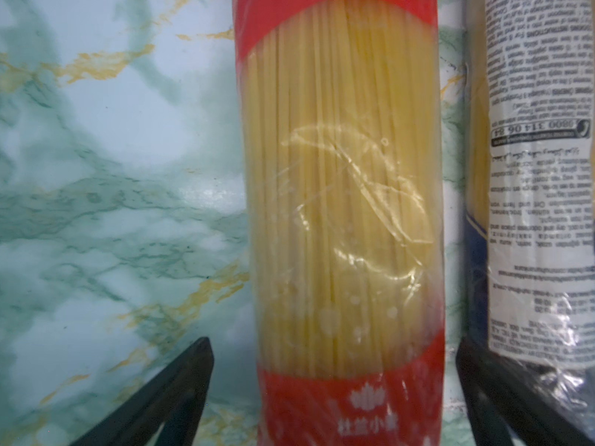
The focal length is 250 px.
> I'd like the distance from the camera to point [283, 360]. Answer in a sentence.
Point [283, 360] sits about 84 mm away.
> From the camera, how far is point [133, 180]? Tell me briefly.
Close to 115 mm.
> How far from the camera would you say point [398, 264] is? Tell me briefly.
Somewhere near 79 mm.
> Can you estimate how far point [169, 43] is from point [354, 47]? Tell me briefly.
Roughly 82 mm.
